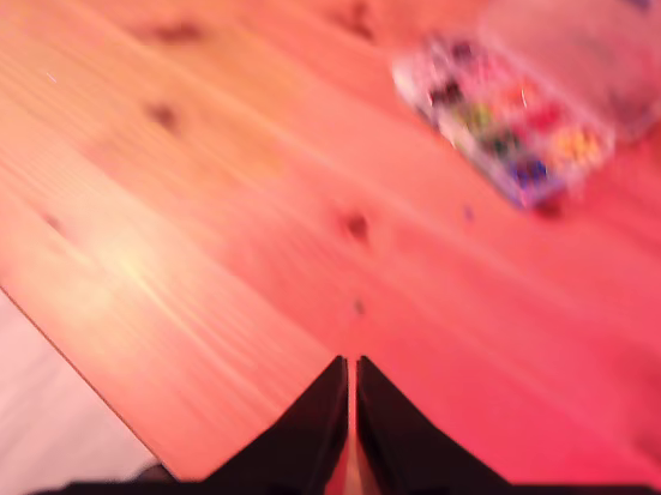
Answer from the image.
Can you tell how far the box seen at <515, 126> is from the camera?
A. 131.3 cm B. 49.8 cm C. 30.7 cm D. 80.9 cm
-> C
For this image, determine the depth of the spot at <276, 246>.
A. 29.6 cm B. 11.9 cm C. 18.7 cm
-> A
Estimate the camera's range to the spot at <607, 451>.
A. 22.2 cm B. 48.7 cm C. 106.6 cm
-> A
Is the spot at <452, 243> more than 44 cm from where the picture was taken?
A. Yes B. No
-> B
